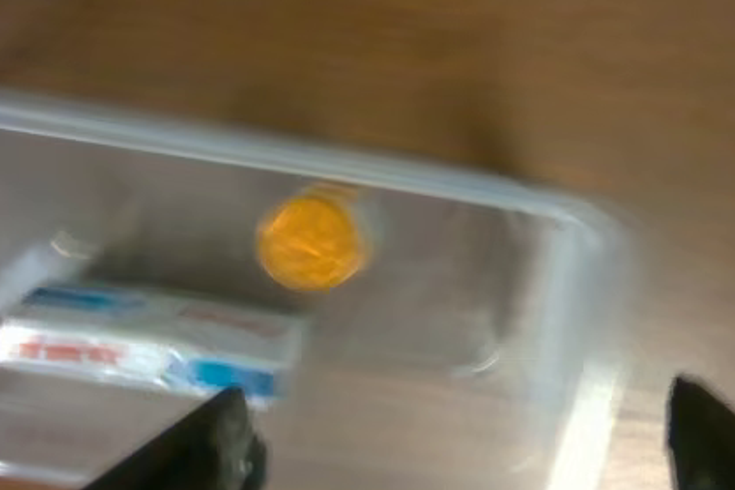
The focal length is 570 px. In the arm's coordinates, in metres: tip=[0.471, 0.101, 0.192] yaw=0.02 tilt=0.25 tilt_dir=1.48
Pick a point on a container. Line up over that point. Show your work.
Container: pixel (436, 427)
Going straight down, the gripper lands at: (428, 206)
Error right in the image ≈ 0.004 m
Error up in the image ≈ -0.124 m
Image right, in the arm's axes = (cos(yaw), sin(yaw)) = (cos(0.02), sin(0.02)) = (1.000, 0.020)
Image up, in the arm's axes = (-sin(yaw), cos(yaw)) = (-0.020, 1.000)
Move = error right × image right + error up × image up = 0.004 × (1.000, 0.020) + (-0.124) × (-0.020, 1.000) = (0.006, -0.124) m
Goal = tip + move = (0.471, 0.101) + (0.006, -0.124) = (0.477, -0.023) m
Length of the move = √(0.006² + (-0.124)²) = 0.124 m
Lined up before the move (within 0.02 m)? 0.124 ≥ 0.02, so no
